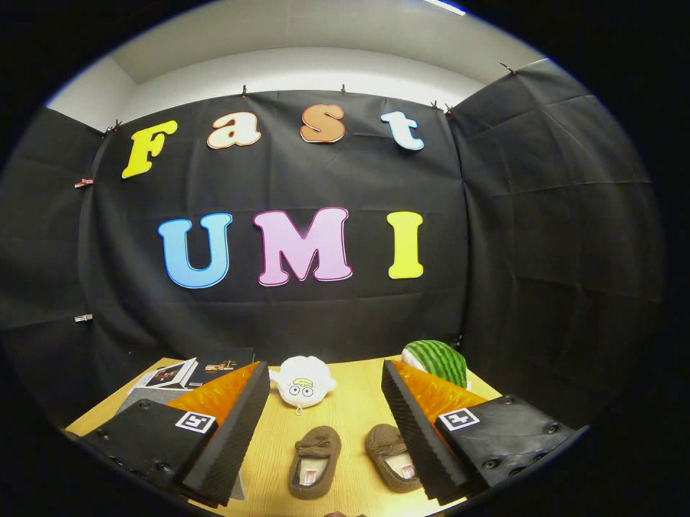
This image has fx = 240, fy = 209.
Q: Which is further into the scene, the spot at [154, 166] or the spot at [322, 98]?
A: spot at [322, 98]
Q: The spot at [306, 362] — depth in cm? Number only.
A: 58.1
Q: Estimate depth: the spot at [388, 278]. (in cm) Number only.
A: 93.7
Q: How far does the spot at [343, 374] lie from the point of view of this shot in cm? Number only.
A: 67.0
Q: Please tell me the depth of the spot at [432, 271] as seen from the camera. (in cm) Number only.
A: 98.2
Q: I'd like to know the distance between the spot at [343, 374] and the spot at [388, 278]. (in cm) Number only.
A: 46.2
